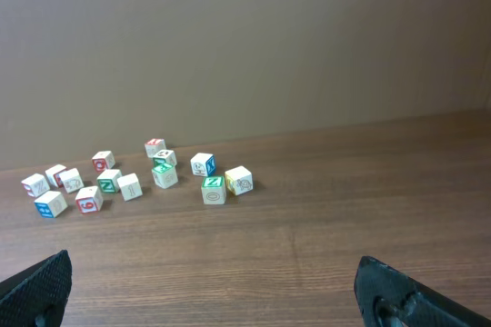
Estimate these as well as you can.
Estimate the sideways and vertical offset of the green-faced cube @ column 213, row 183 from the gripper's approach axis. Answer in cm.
0.3 cm to the left, 13.4 cm down
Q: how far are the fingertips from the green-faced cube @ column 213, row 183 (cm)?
33.5 cm
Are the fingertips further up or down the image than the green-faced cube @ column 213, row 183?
down
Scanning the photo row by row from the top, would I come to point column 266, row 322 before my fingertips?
no
